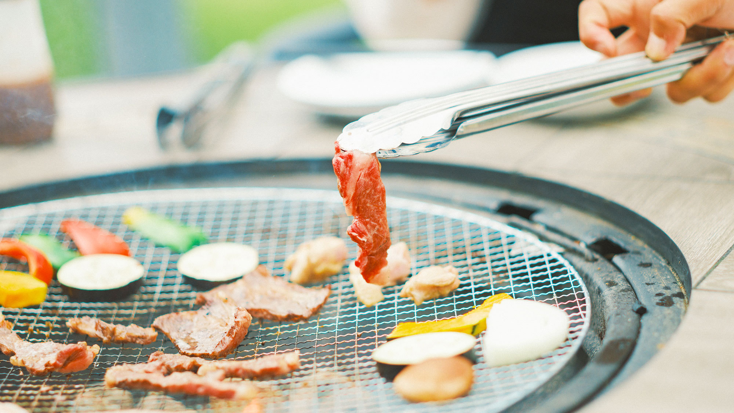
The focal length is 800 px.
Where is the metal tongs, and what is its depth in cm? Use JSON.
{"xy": [513, 103], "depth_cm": 41.8}
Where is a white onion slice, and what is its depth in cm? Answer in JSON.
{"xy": [522, 331], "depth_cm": 39.0}
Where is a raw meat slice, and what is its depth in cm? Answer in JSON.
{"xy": [177, 382], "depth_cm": 38.0}
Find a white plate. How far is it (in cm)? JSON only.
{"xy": [381, 78], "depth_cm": 76.6}
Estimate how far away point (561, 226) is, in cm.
50.5
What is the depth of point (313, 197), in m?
0.575
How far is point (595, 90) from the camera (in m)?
0.444
